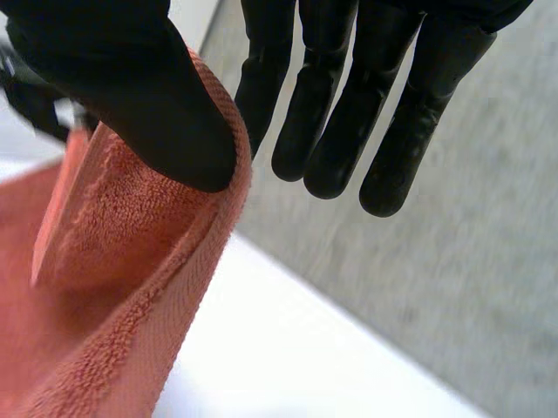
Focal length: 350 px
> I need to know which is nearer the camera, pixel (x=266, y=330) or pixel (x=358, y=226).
pixel (x=266, y=330)
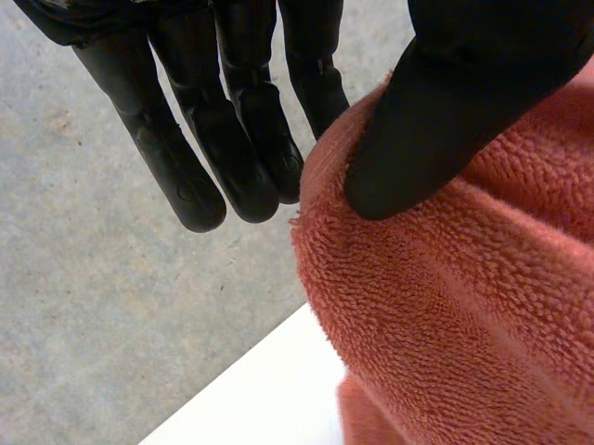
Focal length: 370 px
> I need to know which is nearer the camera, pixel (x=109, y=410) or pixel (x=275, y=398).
pixel (x=275, y=398)
